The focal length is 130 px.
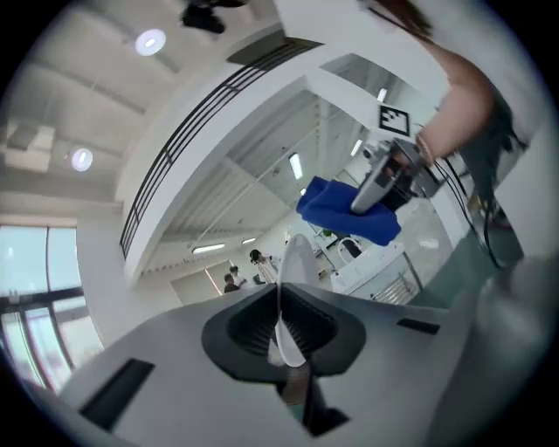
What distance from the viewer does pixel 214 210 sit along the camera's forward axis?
2710mm

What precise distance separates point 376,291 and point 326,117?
2.870 meters

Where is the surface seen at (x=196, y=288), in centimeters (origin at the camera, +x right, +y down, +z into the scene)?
(-277.2, 228.4, 376.6)

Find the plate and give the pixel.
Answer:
(292, 262)

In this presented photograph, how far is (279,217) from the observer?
16.574 feet

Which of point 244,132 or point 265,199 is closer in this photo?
point 244,132

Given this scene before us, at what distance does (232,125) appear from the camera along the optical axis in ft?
3.878

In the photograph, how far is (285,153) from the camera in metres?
2.606

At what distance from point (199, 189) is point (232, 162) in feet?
2.472

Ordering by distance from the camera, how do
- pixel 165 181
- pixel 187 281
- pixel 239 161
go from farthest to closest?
pixel 187 281 → pixel 239 161 → pixel 165 181

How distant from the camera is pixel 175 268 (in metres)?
3.573

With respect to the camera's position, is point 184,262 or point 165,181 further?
point 184,262

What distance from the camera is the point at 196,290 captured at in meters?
3.719

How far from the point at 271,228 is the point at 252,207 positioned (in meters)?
1.544

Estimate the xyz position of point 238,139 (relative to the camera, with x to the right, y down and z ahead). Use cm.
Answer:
(-45.0, -95.0, 134.6)

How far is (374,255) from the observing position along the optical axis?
3.188ft

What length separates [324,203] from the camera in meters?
0.189

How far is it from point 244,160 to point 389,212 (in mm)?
2287
